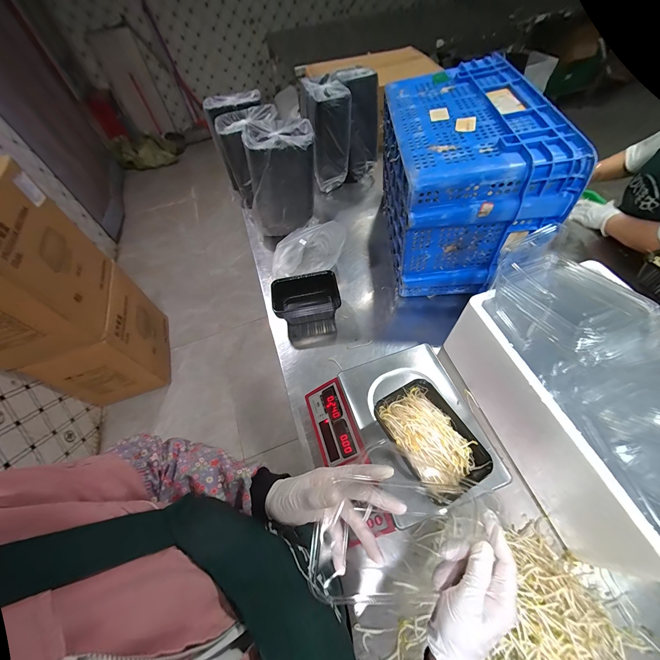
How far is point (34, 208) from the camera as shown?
97.1cm

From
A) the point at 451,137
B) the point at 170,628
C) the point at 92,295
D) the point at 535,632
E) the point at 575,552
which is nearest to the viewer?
the point at 170,628

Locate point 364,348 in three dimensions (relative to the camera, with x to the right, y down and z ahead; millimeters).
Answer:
(94, 49, 757)

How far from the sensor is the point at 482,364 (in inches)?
23.96

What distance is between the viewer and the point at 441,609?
288 millimetres

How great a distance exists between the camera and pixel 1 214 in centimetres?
83.0

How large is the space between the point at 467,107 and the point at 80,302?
142.2 cm

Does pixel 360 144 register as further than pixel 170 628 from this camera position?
Yes

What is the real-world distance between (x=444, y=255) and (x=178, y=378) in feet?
5.252

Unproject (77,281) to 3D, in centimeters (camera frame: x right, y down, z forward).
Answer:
(-98.4, -19.1, 108.1)

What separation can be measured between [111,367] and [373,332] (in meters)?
1.246

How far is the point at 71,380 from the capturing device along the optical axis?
1.255 m

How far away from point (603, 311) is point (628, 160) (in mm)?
937

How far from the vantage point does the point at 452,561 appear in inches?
12.51

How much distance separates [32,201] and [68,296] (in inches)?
13.29

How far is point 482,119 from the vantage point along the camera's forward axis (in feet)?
2.016

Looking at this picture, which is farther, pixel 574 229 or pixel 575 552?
pixel 574 229

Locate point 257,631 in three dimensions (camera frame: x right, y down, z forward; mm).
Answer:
(-56, 234, 216)

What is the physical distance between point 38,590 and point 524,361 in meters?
0.639

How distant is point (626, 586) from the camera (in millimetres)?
474

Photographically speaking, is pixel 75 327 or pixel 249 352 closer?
pixel 75 327

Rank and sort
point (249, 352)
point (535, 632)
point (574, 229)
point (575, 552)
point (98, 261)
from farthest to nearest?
point (249, 352)
point (98, 261)
point (574, 229)
point (575, 552)
point (535, 632)

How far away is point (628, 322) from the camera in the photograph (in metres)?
0.407
